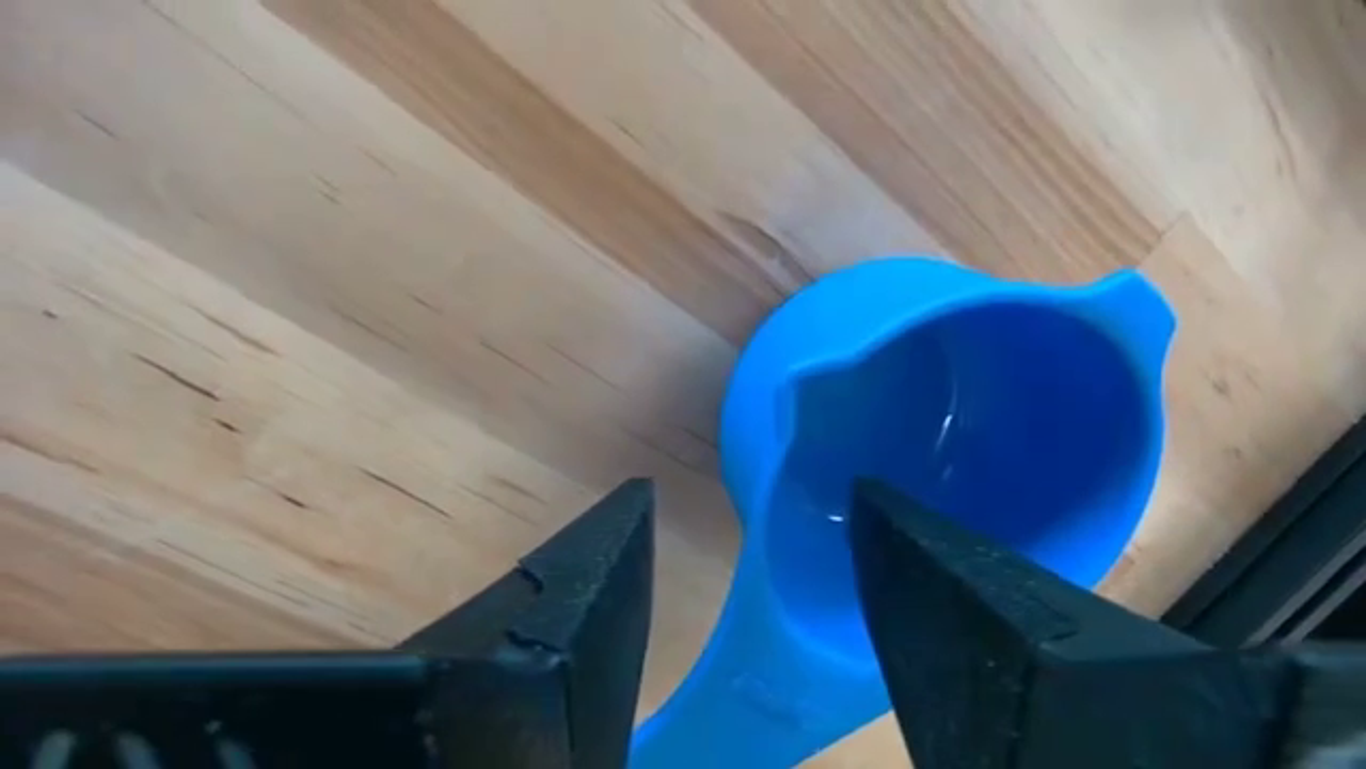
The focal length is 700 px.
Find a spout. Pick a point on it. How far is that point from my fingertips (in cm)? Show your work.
Where the fingertips would meet: at (762, 504), depth ≈ 10.9 cm
Spout: at (1121, 302), depth ≈ 10.8 cm
Forward = object depth - fingertip depth = 10.8 - 10.9 = -0.1 cm
Right of the fingertips ≈ 5.7 cm
Down from the fingertips ≈ -3.2 cm
Total distance = √(forward² + right² + down²) = √((-0.1)² + 5.7² + (-3.2)²) = 6.5 cm
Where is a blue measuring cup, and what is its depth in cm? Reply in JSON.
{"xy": [955, 383], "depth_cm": 15.9}
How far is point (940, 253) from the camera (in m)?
0.150
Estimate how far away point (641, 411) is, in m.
0.148
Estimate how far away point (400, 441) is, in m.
0.139
